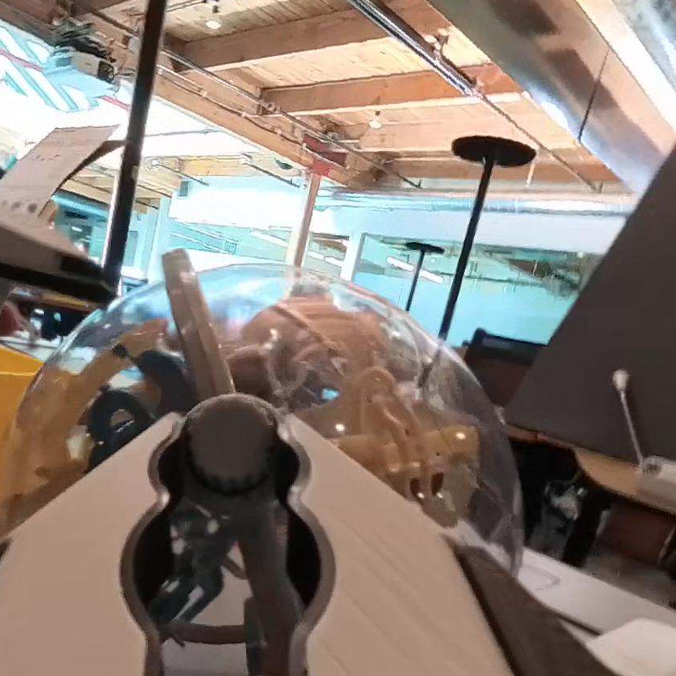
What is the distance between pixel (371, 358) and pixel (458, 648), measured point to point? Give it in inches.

approx. 5in

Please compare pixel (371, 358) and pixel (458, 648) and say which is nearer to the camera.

pixel (458, 648)

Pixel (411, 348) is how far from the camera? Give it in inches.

approx. 8in

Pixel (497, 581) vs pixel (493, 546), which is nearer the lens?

pixel (497, 581)

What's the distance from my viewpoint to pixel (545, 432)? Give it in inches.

approx. 21in

